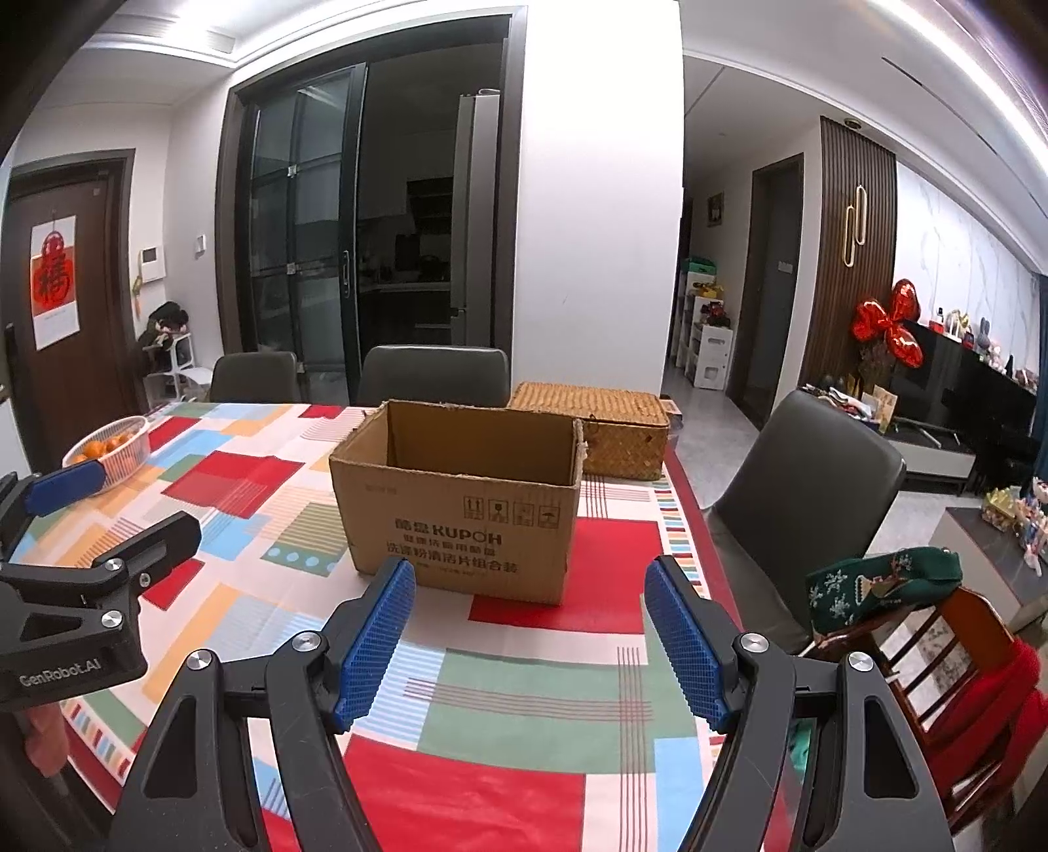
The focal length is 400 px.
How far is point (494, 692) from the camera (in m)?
0.301
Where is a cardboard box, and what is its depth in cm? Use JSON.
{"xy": [471, 495], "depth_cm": 33.5}
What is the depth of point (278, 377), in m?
0.900
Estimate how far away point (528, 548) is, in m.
0.356
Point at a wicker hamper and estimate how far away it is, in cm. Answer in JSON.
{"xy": [623, 424], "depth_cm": 59.1}
